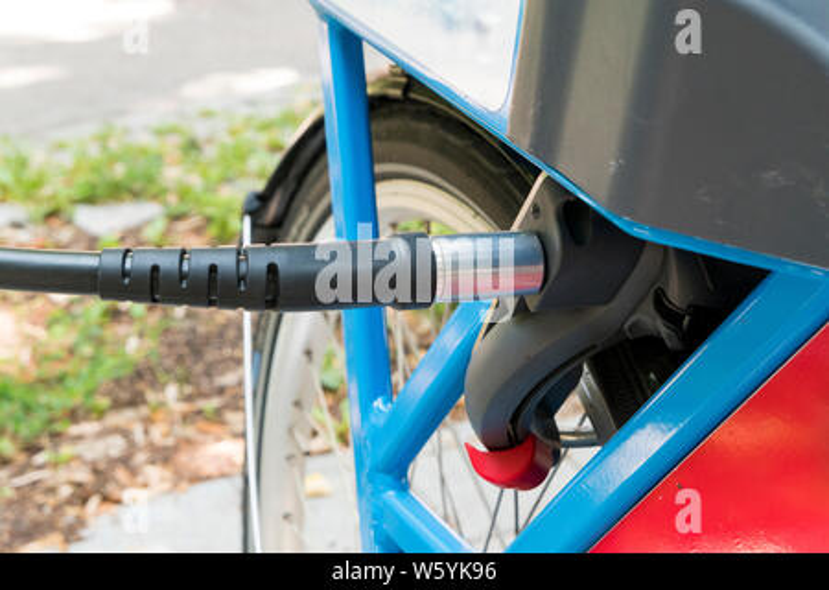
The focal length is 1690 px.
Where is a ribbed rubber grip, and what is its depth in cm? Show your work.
Position in the image: (264, 275)
Endpoints: (98, 279), (433, 271)
Size in the image = √((433 - 98)² + (279 - 271)²) = 335 px
Actual size ≈ 18.2 cm
Depth = focal length × actual size / size in the image = 1690 × 18.2 / 335 = 91.8 cm
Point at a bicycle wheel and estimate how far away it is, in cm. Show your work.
Position in the image: (312, 349)
Endpoints: (334, 548), (437, 113)
Size in the image = √((437 - 334)² + (548 - 113)²) = 447 px
Actual size ≈ 40.3 cm
Depth = focal length × actual size / size in the image = 1690 × 40.3 / 447 = 152.4 cm
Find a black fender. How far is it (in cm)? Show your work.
Position in the image: (315, 148)
Endpoints: (245, 203), (441, 100)
Size in the image = √((441 - 245)² + (203 - 100)²) = 221 px
Actual size ≈ 18.8 cm
Depth = focal length × actual size / size in the image = 1690 × 18.8 / 221 = 143.8 cm
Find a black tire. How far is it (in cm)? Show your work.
Position in the image: (402, 159)
Endpoints: (244, 546), (472, 126)
Size in the image = √((472 - 244)² + (546 - 126)²) = 478 px
Actual size ≈ 34.4 cm
Depth = focal length × actual size / size in the image = 1690 × 34.4 / 478 = 121.6 cm
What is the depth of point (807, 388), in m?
0.864
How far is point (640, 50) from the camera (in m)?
0.772
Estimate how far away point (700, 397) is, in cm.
89.6
